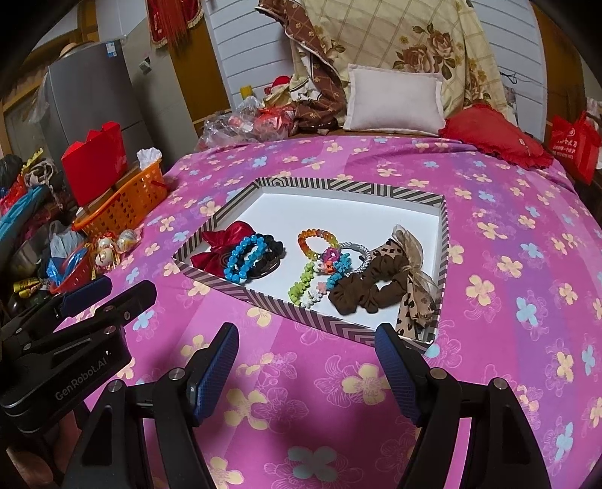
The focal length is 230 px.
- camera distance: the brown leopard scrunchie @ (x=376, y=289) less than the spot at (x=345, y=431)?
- No.
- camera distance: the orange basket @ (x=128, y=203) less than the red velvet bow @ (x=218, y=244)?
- No.
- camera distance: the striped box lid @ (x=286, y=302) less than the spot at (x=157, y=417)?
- No.
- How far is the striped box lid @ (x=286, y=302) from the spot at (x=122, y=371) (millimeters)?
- 247 millimeters.
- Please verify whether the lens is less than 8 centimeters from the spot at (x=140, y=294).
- No.
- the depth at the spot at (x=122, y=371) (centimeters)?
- 21.3 centimeters.
